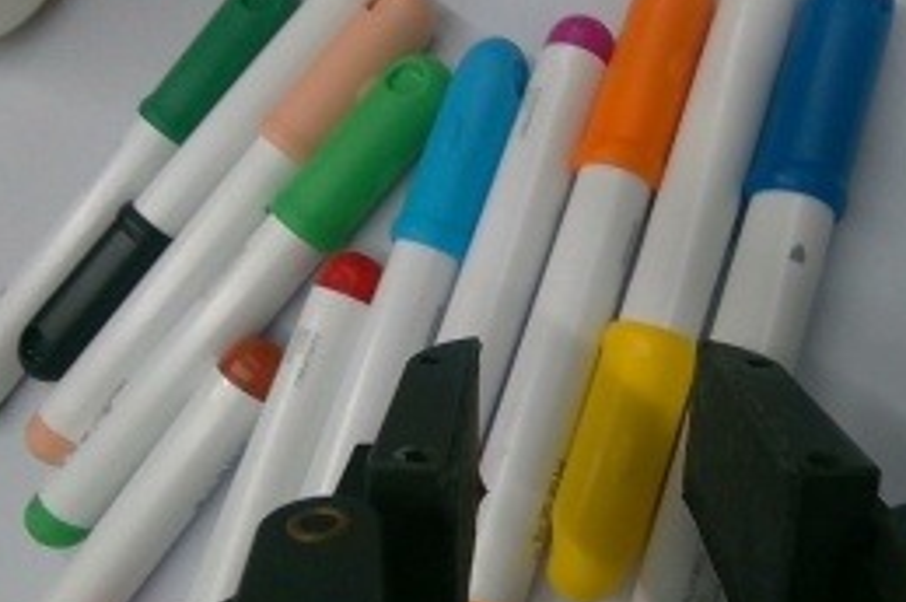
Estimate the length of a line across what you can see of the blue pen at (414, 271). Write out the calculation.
True size ≈ 1.3 cm
Endpoints: (391, 263), (453, 285)
Size in the image = √((453 − 391)² + (285 − 263)²) = 66 px
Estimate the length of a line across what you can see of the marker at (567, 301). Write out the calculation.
True size ≈ 1.3 cm
Endpoints: (539, 292), (609, 314)
Size in the image = √((609 − 539)² + (314 − 292)²) = 73 px
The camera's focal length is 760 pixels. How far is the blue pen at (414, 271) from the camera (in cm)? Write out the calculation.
Depth = focal length × true size / size in the image = 760 × 1.3 / 66 = 15.0 cm
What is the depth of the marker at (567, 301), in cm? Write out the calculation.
Depth = focal length × true size / size in the image = 760 × 1.3 / 73 = 13.5 cm
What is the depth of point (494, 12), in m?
0.173
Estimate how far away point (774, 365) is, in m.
0.091
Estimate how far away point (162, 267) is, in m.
0.172
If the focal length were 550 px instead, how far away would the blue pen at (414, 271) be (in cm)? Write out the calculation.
Depth = focal length × true size / size in the image = 550 × 1.3 / 66 = 10.8 cm
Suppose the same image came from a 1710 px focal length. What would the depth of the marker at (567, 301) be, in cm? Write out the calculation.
Depth = focal length × true size / size in the image = 1710 × 1.3 / 73 = 30.5 cm
